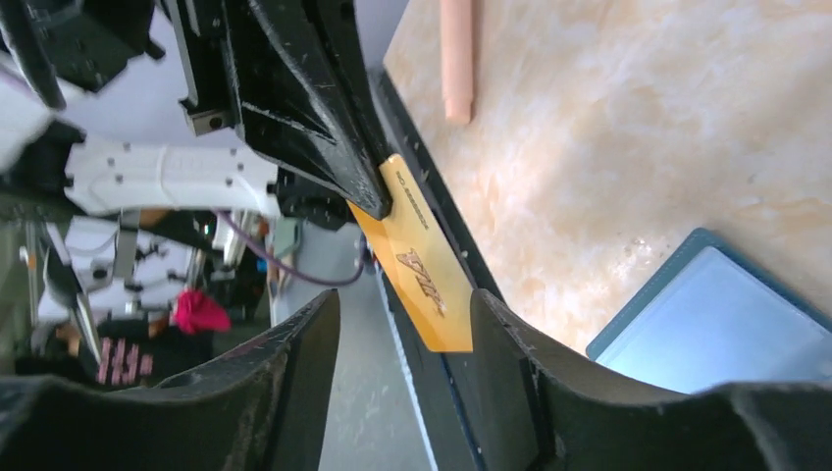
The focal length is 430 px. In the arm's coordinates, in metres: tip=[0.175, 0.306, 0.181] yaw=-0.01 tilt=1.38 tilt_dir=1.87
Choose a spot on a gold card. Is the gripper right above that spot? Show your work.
Gold card: pixel (422, 276)
Spot straight below the gripper: (651, 328)
Gap right in the picture ≈ -0.021 m
Gap up in the picture ≈ 0.015 m
Picture right, in the arm's axes = (cos(yaw), sin(yaw)) = (cos(-0.01), sin(-0.01)) = (1.000, -0.010)
Picture up, in the arm's axes = (-sin(yaw), cos(yaw)) = (0.010, 1.000)
Move = gap right × picture right + gap up × picture up = -0.021 × (1.000, -0.010) + 0.015 × (0.010, 1.000) = (-0.021, 0.015) m
Goal = tip + move = (0.175, 0.306) + (-0.021, 0.015) = (0.154, 0.321) m
Distance to move = √((-0.021)² + 0.015²) = 0.026 m
Lined up (within 0.02 m)? 0.026 ≥ 0.02, so no
